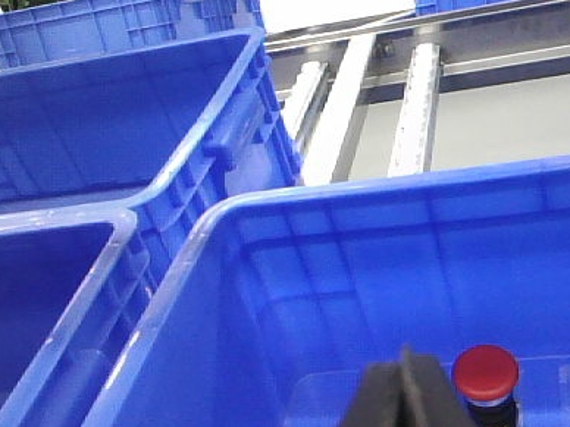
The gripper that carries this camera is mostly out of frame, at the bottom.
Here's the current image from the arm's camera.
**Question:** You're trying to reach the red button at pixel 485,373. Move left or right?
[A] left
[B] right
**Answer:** B

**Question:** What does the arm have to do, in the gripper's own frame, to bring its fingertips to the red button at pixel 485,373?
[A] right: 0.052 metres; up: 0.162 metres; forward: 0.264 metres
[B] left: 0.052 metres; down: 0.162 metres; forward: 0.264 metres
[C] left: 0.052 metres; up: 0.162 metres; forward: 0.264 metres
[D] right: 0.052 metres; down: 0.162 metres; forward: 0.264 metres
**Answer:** D

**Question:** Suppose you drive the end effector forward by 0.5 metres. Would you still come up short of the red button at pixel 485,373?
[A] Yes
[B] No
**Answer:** B

